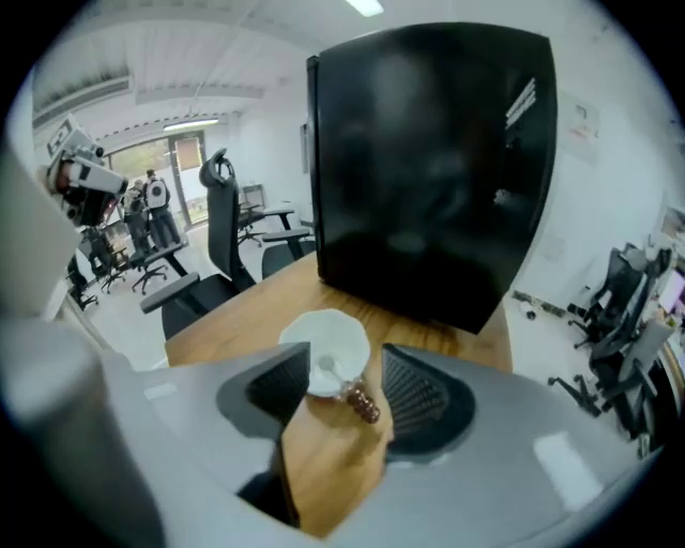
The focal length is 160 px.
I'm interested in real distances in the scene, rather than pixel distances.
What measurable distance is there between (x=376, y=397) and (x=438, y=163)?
0.324 metres

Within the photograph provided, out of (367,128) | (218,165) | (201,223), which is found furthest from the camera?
(201,223)

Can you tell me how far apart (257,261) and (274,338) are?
2.044 m

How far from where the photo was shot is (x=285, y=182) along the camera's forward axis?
2758mm

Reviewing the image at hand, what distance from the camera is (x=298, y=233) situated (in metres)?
0.751

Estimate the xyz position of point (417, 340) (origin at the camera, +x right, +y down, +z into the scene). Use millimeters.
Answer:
(135, 132, 266)

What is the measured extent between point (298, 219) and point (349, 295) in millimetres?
2932

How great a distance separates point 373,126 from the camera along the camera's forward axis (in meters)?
0.181

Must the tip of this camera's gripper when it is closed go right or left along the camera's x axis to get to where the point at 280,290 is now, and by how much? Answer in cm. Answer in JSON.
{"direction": "left", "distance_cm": 15.2}

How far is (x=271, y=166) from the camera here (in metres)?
2.764

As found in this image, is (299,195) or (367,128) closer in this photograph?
(367,128)

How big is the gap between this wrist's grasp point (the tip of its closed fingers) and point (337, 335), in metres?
0.115

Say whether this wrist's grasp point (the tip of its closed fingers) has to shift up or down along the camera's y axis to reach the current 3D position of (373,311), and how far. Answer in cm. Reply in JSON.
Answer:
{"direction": "down", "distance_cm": 3.8}

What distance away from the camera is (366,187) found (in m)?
0.234

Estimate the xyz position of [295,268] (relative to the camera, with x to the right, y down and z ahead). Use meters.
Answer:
(-0.145, -0.003, 0.470)

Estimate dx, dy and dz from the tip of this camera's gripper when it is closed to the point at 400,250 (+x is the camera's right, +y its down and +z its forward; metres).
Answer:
(0.099, -0.083, 0.147)

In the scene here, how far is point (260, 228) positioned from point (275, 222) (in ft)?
1.123

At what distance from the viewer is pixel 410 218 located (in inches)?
8.69

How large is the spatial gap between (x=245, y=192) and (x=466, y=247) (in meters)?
4.122

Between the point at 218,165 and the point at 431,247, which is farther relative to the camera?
the point at 218,165

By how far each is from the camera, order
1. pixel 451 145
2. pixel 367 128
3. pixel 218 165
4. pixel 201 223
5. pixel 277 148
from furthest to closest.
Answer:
pixel 201 223, pixel 277 148, pixel 218 165, pixel 367 128, pixel 451 145

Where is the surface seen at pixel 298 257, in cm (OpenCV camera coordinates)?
(-24.5, -6.2, 83.0)

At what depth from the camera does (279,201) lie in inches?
119.88

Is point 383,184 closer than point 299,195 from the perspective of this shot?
Yes

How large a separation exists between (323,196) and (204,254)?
3.253 m

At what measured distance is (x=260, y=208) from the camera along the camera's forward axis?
3.123m

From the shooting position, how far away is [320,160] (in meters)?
0.251
